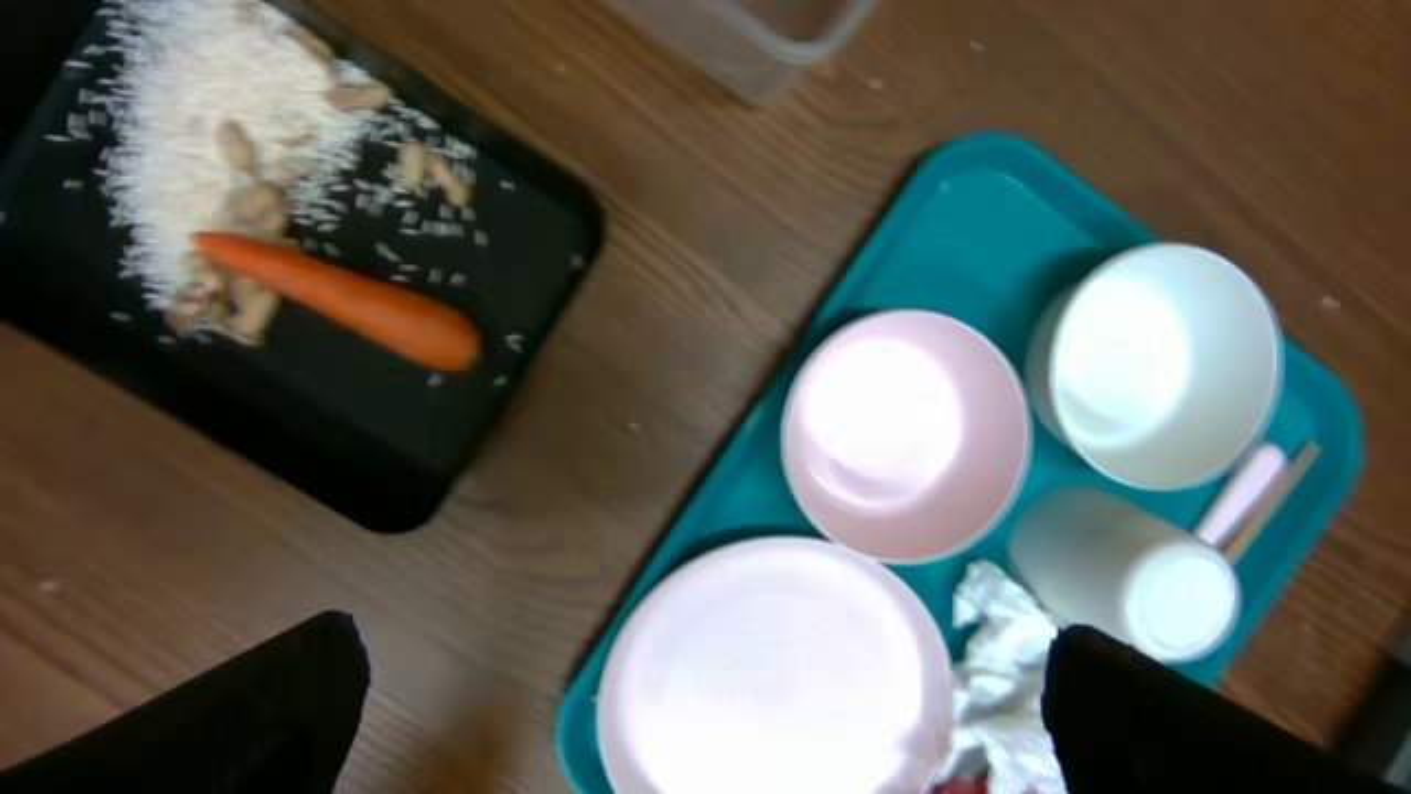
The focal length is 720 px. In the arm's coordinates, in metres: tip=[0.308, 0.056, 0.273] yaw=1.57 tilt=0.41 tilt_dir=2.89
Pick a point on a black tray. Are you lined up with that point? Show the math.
Black tray: at (316, 404)
Where the gripper would land: (649, 432)
Offset right in the picture ≈ -0.165 m
Offset up in the picture ≈ 0.014 m
Picture right, in the arm's axes = (cos(yaw), sin(yaw)) = (cos(1.57), sin(1.57)) = (0.001, 1.000)
Picture up, in the arm's axes = (-sin(yaw), cos(yaw)) = (-1.000, 0.001)
Move = offset right * picture right + offset up * picture up = -0.165 * (0.001, 1.000) + 0.014 * (-1.000, 0.001) = (-0.014, -0.165) m
Target = tip + move = (0.308, 0.056) + (-0.014, -0.165) = (0.294, -0.109) m
Distance to move = sqrt((-0.014)^2 + (-0.165)^2) = 0.166 m
Lined up (within 0.02 m)? 0.166 >= 0.02, so no
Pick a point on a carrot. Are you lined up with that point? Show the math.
Carrot: at (380, 309)
Where the gripper would land: (649, 432)
Offset right in the picture ≈ -0.124 m
Offset up in the picture ≈ 0.060 m
Picture right, in the arm's axes = (cos(yaw), sin(yaw)) = (cos(1.57), sin(1.57)) = (0.001, 1.000)
Picture up, in the arm's axes = (-sin(yaw), cos(yaw)) = (-1.000, 0.001)
Move = offset right * picture right + offset up * picture up = -0.124 * (0.001, 1.000) + 0.060 * (-1.000, 0.001) = (-0.060, -0.124) m
Target = tip + move = (0.308, 0.056) + (-0.060, -0.124) = (0.248, -0.068) m
Distance to move = sqrt((-0.060)^2 + (-0.124)^2) = 0.138 m
Lined up (within 0.02 m)? 0.138 >= 0.02, so no
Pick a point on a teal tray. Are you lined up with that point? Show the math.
Teal tray: at (997, 230)
Where the gripper would land: (649, 432)
Offset right in the picture ≈ 0.184 m
Offset up in the picture ≈ 0.107 m
Picture right, in the arm's axes = (cos(yaw), sin(yaw)) = (cos(1.57), sin(1.57)) = (0.001, 1.000)
Picture up, in the arm's axes = (-sin(yaw), cos(yaw)) = (-1.000, 0.001)
Move = offset right * picture right + offset up * picture up = 0.184 * (0.001, 1.000) + 0.107 * (-1.000, 0.001) = (-0.107, 0.184) m
Target = tip + move = (0.308, 0.056) + (-0.107, 0.184) = (0.201, 0.240) m
Distance to move = sqrt((-0.107)^2 + 0.184^2) = 0.213 m
Lined up (within 0.02 m)? 0.213 >= 0.02, so no
